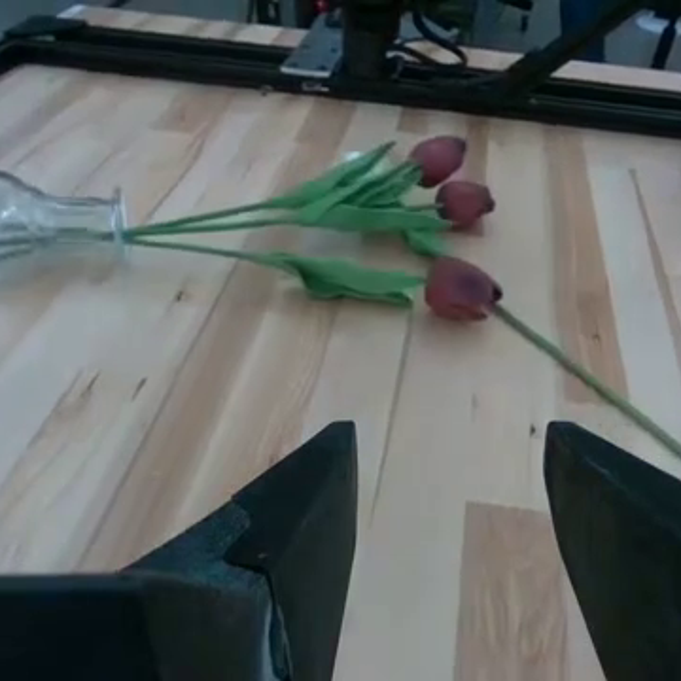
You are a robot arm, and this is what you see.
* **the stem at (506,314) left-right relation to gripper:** right
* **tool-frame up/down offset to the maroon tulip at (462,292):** 42 millimetres down
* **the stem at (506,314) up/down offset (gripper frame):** 61 millimetres down
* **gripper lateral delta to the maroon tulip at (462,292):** 30 millimetres to the right
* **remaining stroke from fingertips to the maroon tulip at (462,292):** 270 millimetres
